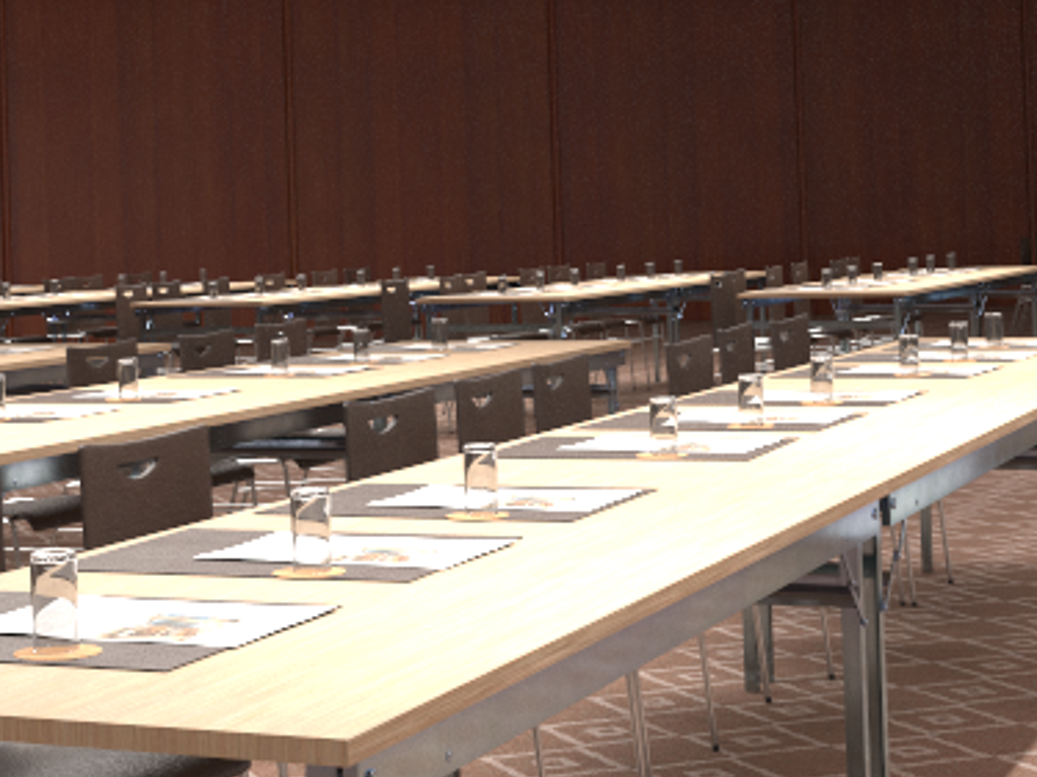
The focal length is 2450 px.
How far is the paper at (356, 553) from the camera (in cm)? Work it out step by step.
Edges: (196, 557), (516, 539)
Physical size ≈ 47.3 cm
Size in the image = √((516 - 196)² + (557 - 539)²) = 321 px
Depth = focal length × physical size / size in the image = 2450 × 47.3 / 321 = 361.0 cm
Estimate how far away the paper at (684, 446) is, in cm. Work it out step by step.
Edges: (552, 441), (779, 445)
Physical size ≈ 47.0 cm
Size in the image = √((779 - 552)² + (445 - 441)²) = 227 px
Depth = focal length × physical size / size in the image = 2450 × 47.0 / 227 = 507.3 cm
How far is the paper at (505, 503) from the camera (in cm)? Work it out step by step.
Edges: (369, 497), (631, 499)
Physical size ≈ 45.0 cm
Size in the image = √((631 - 369)² + (499 - 497)²) = 262 px
Depth = focal length × physical size / size in the image = 2450 × 45.0 / 262 = 420.8 cm
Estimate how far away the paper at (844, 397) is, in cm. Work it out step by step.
Edges: (762, 399), (913, 397)
Physical size ≈ 38.2 cm
Size in the image = √((913 - 762)² + (399 - 397)²) = 151 px
Depth = focal length × physical size / size in the image = 2450 × 38.2 / 151 = 619.8 cm
